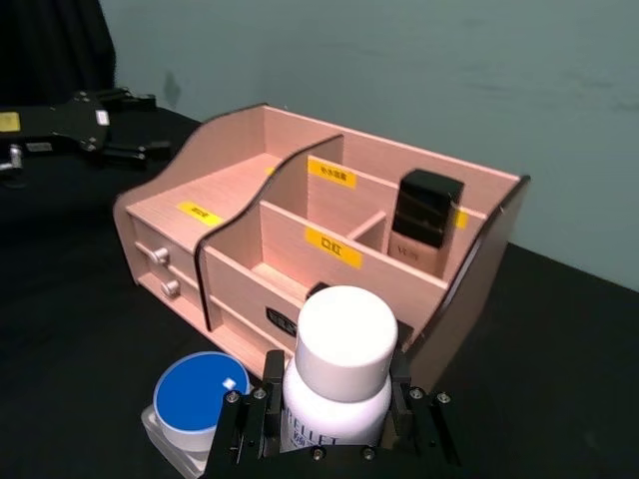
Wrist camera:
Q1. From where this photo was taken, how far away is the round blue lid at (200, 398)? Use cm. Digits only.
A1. 22.3

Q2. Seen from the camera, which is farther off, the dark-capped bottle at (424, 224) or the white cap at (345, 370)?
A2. dark-capped bottle

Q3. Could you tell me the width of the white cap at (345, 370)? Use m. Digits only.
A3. 0.032

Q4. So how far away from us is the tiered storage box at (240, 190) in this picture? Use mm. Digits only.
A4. 376

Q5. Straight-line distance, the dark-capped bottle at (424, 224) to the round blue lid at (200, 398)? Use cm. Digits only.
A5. 17.5

